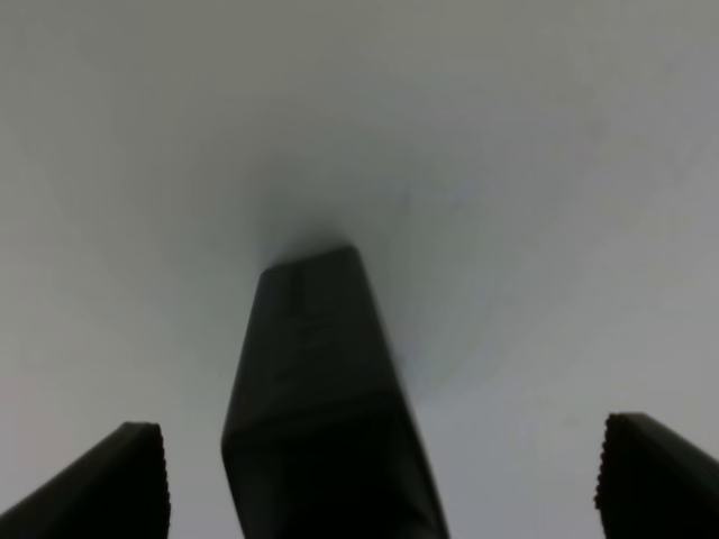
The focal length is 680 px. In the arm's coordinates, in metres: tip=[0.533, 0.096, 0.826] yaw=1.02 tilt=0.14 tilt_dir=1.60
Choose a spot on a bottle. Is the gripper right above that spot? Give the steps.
Bottle: at (320, 394)
Where the gripper would land: (383, 438)
Error right in the image: about -0.010 m
Error up in the image: about 0.005 m
Image right, in the arm's axes = (cos(yaw), sin(yaw)) = (cos(1.02), sin(1.02)) = (0.523, 0.852)
Image up, in the arm's axes = (-sin(yaw), cos(yaw)) = (-0.852, 0.523)
Move = error right * image right + error up * image up = -0.010 * (0.523, 0.852) + 0.005 * (-0.852, 0.523) = (-0.009, -0.006) m
New position = tip + move = (0.533, 0.096) + (-0.009, -0.006) = (0.524, 0.090) m
Distance to move = sqrt((-0.009)^2 + (-0.006)^2) = 0.011 m
Lined up (within 0.02 m)? 0.011 < 0.02, so yes
